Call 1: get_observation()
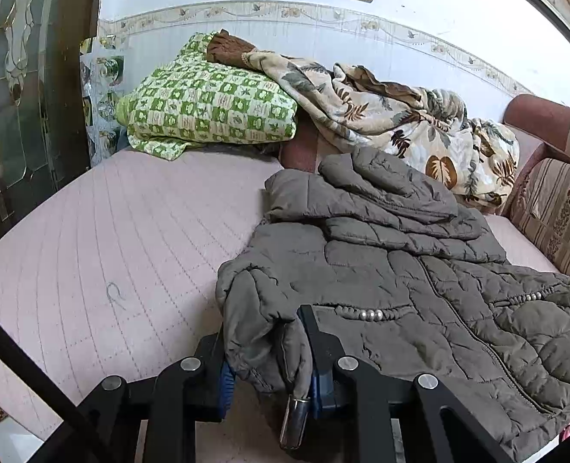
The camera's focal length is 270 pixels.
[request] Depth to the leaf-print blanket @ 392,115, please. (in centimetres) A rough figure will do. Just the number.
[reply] 68
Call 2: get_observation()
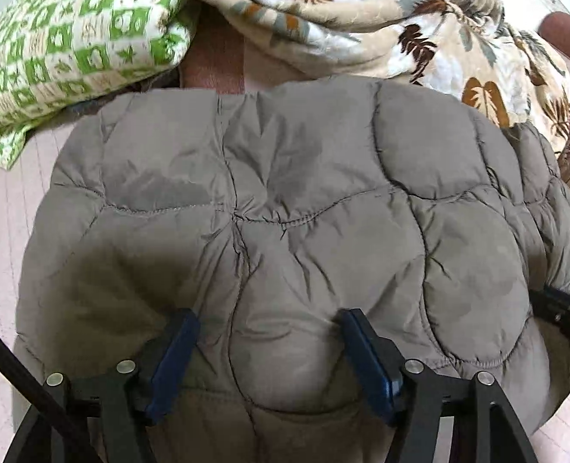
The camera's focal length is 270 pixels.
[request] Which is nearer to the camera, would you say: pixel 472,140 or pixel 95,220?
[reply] pixel 95,220
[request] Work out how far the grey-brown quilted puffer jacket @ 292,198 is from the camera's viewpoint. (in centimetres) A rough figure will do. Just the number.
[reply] 13
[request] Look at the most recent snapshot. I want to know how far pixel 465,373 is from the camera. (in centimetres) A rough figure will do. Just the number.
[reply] 9
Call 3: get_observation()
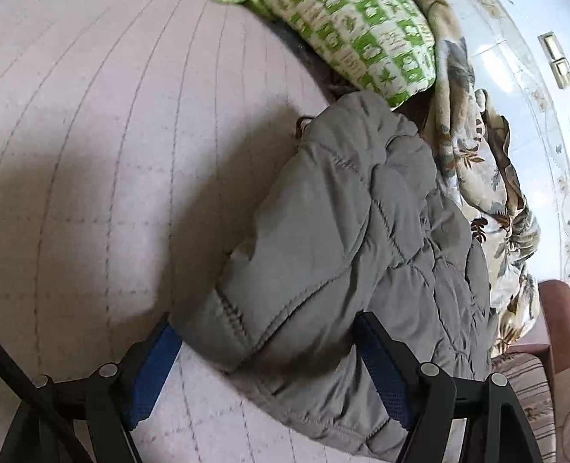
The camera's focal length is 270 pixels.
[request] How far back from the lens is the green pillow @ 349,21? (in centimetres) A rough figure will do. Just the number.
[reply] 27
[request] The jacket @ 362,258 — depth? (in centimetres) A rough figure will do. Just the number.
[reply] 12
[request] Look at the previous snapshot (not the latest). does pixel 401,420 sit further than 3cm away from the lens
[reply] yes
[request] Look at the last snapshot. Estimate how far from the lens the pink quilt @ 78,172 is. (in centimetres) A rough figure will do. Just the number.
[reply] 10
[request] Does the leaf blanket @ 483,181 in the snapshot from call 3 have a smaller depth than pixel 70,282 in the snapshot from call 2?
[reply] no
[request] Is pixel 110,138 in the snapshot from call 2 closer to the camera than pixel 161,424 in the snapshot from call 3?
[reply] no
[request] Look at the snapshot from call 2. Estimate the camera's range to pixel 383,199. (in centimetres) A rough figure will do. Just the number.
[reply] 13
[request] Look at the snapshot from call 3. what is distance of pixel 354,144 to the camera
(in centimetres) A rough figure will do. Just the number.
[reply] 15
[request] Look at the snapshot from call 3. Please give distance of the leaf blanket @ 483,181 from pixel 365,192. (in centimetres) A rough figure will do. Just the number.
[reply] 48
